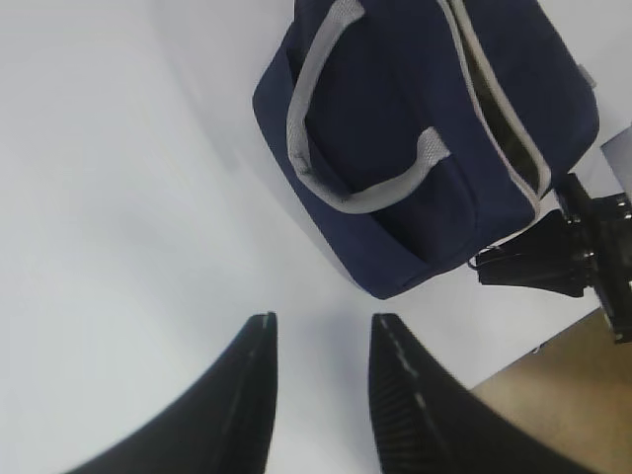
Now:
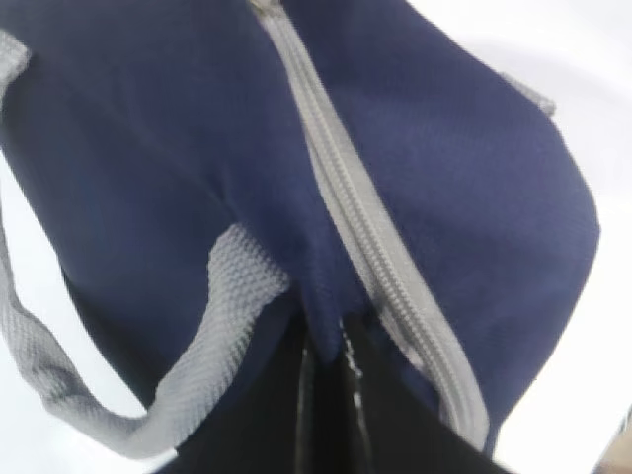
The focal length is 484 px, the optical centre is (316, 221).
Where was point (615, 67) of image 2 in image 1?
out of view
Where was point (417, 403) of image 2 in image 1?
on the gripper
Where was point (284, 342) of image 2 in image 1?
on the gripper
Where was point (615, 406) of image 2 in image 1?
[537, 339]
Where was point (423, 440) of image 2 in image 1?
on the gripper
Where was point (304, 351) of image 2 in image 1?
on the gripper
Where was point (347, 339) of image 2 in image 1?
on the gripper
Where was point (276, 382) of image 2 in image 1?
on the gripper
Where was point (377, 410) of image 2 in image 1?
on the gripper
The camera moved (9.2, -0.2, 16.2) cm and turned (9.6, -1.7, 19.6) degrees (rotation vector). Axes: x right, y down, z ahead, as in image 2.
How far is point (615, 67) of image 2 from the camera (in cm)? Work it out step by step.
Match in image 1: out of view, so can't triangulate
Depth by eye ≈ 44.0 cm
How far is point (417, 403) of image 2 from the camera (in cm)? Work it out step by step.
Match in image 1: it moves with the camera, so can't triangulate
Depth by eye ≈ 7.8 cm
